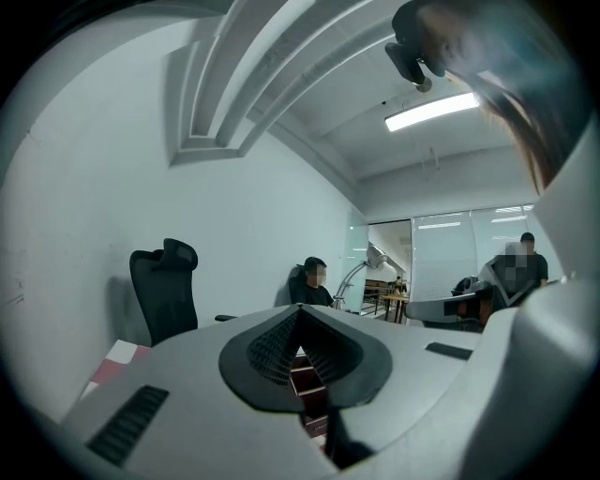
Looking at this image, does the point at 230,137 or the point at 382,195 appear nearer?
the point at 230,137

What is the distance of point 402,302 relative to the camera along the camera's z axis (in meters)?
3.125

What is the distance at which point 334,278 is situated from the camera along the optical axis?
80.28 inches

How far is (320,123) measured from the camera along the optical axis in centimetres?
187.7

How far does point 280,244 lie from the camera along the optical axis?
1441 millimetres

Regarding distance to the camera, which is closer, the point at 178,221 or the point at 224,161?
the point at 178,221

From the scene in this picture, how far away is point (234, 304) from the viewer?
3.521 ft

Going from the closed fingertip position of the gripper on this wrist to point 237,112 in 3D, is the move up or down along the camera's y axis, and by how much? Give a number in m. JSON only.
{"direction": "up", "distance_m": 0.946}

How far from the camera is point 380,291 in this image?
12.465 ft

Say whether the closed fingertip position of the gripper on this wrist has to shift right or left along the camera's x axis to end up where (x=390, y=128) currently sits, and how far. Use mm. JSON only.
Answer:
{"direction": "right", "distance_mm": 1106}

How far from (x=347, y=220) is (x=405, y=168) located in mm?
1995

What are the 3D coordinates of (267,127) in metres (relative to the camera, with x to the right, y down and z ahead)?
(-0.235, -0.834, 0.894)

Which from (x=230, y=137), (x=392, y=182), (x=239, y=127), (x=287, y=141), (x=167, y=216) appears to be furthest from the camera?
(x=392, y=182)

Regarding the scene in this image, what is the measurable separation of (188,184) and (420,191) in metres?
3.594

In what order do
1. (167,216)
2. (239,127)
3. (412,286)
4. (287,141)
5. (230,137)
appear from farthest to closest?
(412,286) → (287,141) → (239,127) → (230,137) → (167,216)

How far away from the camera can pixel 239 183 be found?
1191mm

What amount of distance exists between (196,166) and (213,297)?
1.068 m

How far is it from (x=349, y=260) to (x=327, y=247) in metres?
0.643

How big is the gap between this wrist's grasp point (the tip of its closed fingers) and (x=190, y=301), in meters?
1.068

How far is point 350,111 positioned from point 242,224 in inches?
83.57

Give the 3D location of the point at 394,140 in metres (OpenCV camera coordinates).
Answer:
(1.744, -1.795, 2.003)

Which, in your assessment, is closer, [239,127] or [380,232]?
[239,127]

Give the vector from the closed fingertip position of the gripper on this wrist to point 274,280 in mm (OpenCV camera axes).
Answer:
(-251, 370, 1242)

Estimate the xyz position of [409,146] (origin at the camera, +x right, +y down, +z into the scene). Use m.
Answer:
(2.097, -1.739, 2.016)

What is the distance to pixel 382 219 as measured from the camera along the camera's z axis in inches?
107.48

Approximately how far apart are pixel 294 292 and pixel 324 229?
1.023 m

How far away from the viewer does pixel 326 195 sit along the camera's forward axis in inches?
81.60
